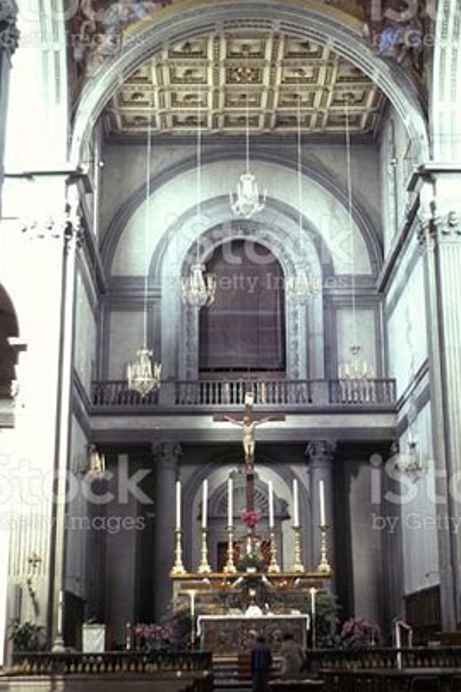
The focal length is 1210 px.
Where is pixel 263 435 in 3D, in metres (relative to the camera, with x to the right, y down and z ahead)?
(0.68, 1.85, 25.36)

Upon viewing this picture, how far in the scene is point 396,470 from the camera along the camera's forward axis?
82.8 ft

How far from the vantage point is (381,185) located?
1077 inches

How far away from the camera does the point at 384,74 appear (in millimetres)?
20755

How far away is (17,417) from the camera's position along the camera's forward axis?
64.8ft

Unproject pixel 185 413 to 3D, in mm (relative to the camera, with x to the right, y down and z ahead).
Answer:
(-926, 1401, 25520)

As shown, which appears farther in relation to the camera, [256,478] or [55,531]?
[256,478]

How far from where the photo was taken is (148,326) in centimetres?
2688

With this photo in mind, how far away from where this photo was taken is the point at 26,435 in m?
19.6

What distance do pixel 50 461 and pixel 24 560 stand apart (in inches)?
63.3

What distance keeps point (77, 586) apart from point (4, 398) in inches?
227

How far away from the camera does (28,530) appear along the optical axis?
19.0 metres

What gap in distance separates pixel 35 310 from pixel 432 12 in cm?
828

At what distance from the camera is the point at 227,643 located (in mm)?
20542

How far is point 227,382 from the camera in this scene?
26.2 meters

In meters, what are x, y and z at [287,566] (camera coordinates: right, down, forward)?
(1.18, 4.55, 25.61)

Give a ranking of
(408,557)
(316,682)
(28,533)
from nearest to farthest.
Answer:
(316,682) → (28,533) → (408,557)

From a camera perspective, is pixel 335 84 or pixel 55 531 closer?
pixel 55 531

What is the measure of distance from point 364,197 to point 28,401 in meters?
10.7

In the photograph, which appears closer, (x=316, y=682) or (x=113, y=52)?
(x=316, y=682)

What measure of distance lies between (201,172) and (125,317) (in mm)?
3783

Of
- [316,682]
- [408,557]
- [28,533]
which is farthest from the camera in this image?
[408,557]

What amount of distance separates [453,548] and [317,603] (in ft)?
11.4
